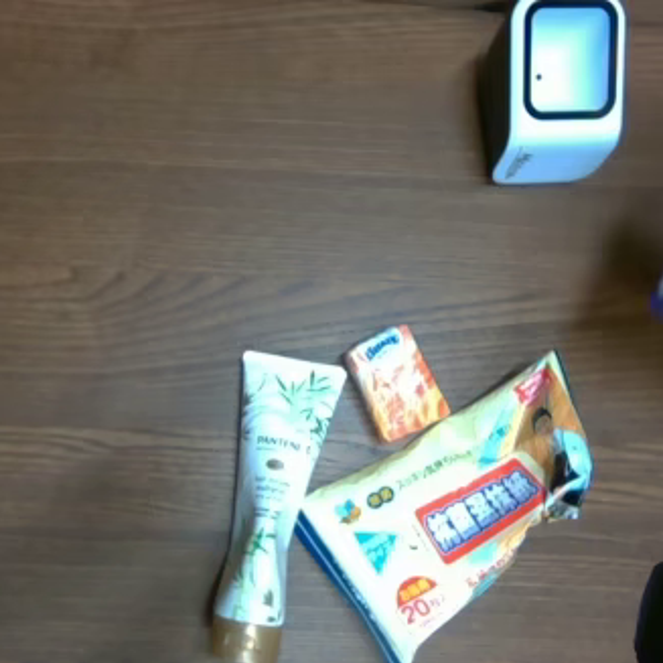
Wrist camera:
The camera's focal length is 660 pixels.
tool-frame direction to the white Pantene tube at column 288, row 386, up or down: Down
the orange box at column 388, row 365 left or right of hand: Right
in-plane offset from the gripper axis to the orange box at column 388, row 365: 3.1 inches to the right; 5.5 inches down
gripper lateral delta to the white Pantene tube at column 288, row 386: 0.2 inches to the right
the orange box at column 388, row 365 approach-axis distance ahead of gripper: 14.3 inches
